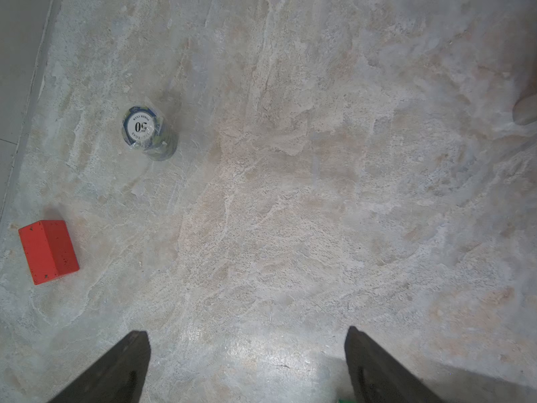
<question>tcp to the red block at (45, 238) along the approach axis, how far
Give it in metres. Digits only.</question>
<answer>0.131</answer>
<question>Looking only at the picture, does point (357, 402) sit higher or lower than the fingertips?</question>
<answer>lower</answer>
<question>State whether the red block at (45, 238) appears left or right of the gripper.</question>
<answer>left</answer>
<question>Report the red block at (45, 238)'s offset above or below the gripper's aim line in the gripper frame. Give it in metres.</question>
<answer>down 0.039</answer>
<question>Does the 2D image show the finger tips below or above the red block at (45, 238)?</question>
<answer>below</answer>
